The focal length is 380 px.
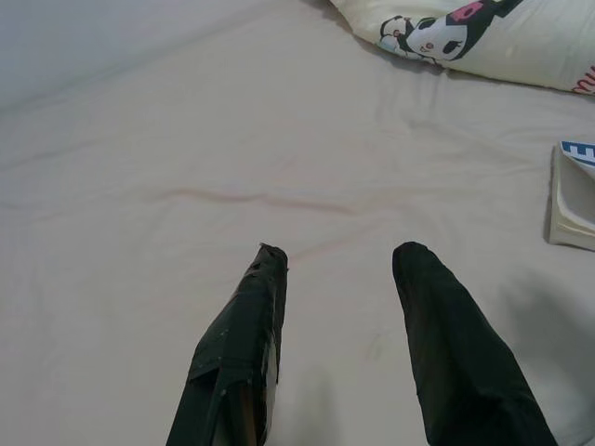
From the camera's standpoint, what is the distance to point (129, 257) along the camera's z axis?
1.530 feet

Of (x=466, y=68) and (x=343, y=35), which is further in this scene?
(x=343, y=35)

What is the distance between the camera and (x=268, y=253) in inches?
3.88

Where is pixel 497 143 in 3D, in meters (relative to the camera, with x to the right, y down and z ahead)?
(0.245, -0.100, 0.472)

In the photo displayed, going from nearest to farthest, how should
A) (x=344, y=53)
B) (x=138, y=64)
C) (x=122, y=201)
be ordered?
(x=122, y=201), (x=344, y=53), (x=138, y=64)

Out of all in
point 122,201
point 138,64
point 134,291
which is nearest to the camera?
point 134,291

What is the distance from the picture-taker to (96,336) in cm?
40.7

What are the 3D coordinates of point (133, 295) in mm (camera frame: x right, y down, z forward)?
(-192, 82, 433)

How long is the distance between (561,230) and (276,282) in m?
0.40

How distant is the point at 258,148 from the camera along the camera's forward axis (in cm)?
55.1

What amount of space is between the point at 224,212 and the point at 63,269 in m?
0.21

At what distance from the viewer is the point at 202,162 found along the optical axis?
555mm

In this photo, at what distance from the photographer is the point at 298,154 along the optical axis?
528 millimetres

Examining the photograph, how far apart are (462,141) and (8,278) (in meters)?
0.60

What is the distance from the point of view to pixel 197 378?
6.3 cm

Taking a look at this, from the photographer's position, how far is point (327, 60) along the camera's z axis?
656mm

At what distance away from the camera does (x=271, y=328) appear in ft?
0.23

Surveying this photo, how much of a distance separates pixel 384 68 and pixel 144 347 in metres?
0.53

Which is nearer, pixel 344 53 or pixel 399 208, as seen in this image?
pixel 399 208

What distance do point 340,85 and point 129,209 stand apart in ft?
1.22

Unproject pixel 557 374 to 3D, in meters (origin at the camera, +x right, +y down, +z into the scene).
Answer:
(0.214, 0.127, 0.318)

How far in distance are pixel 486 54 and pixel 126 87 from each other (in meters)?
0.69
